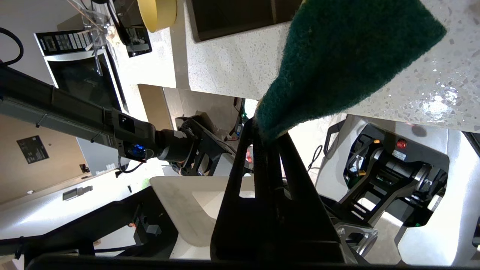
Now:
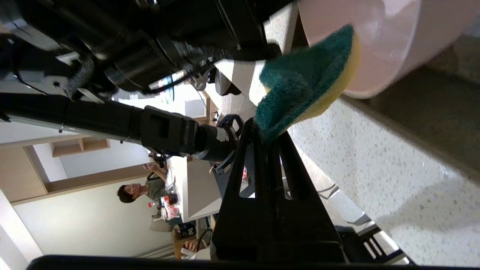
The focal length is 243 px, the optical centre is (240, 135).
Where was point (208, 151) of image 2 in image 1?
[169, 148]
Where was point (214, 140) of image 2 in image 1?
[172, 137]
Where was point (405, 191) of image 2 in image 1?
[272, 61]
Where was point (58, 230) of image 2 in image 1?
out of view
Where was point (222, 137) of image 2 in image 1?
[180, 135]
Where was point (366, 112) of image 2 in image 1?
[239, 32]
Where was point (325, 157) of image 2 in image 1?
[236, 85]
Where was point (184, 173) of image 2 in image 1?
hidden
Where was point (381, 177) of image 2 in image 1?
[261, 65]
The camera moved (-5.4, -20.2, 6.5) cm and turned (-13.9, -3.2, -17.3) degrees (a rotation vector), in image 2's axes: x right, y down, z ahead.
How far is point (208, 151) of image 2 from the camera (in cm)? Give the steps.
Match in image 1: (169, 148)
Lens distortion: small
Without the rotation = (169, 148) rotated by (13.9, 3.2, 17.3) degrees = (190, 69)
Parallax in y = 69 - 151 = -82 px
Pixels from centre = 69 - 135 = -66 px
Depth = (focal length · move down - pixels from centre · move ahead) / parallax = (243 · (-20.2) - (-66) · 6.5) / (-82) = (-4908.6 - (-429)) / (-82) = -4479.6 / (-82) = 54.6 cm
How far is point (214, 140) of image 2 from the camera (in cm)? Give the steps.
Match in image 1: (172, 137)
Lens distortion: small
Without the rotation = (172, 137) rotated by (13.9, 3.2, 17.3) degrees = (196, 59)
Parallax in y = 59 - 140 = -81 px
Pixels from centre = 59 - 135 = -76 px
Depth = (focal length · move down - pixels from centre · move ahead) / parallax = (243 · (-20.2) - (-76) · 6.5) / (-81) = (-4908.6 - (-494)) / (-81) = -4414.6 / (-81) = 54.5 cm
